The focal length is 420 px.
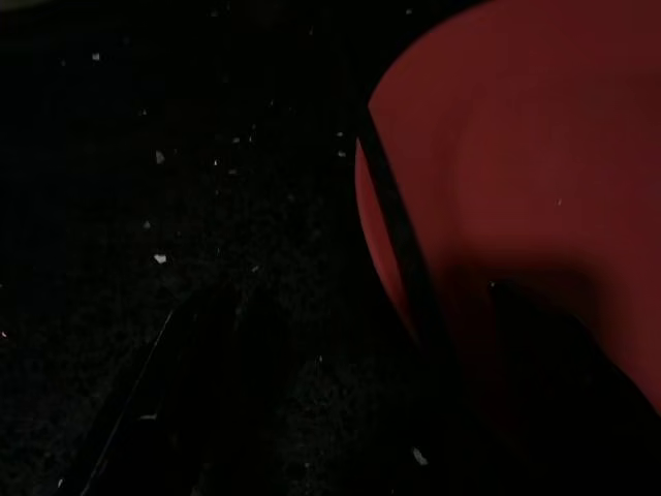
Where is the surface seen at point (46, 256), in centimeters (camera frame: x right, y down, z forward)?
(-10.0, 0.5, 14.8)

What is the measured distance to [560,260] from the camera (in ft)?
0.424

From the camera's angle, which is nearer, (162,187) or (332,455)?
(332,455)

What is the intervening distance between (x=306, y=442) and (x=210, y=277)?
0.061 m

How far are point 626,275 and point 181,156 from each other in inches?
6.44

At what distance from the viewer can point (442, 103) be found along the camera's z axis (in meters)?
0.167

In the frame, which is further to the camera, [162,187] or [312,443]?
[162,187]

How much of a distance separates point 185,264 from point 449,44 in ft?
0.450

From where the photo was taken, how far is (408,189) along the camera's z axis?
0.462 feet

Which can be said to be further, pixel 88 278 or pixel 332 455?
pixel 88 278

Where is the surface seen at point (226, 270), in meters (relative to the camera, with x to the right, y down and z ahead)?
(-0.036, 0.009, 0.144)

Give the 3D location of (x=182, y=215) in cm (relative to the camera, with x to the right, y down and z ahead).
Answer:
(-5.5, -1.0, 15.6)

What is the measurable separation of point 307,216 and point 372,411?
0.230 ft

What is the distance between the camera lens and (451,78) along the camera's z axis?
172 mm

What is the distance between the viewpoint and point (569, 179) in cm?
14.9

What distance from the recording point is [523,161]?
151 millimetres

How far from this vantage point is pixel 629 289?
0.127 m

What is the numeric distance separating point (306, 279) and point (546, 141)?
0.105 meters

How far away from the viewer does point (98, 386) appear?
0.125 meters

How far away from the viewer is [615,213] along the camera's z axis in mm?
142

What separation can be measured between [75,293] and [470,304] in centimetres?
12.6
